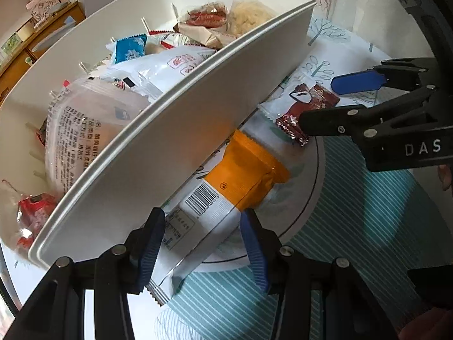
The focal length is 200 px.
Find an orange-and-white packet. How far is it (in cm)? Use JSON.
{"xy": [227, 190], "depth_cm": 13.2}
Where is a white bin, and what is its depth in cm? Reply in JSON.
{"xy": [169, 152], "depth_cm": 9.9}
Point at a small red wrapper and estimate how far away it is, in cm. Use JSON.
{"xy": [34, 209], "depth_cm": 8.4}
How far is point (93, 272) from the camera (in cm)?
6.7
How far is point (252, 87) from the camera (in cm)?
12.6
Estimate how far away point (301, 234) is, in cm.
12.2
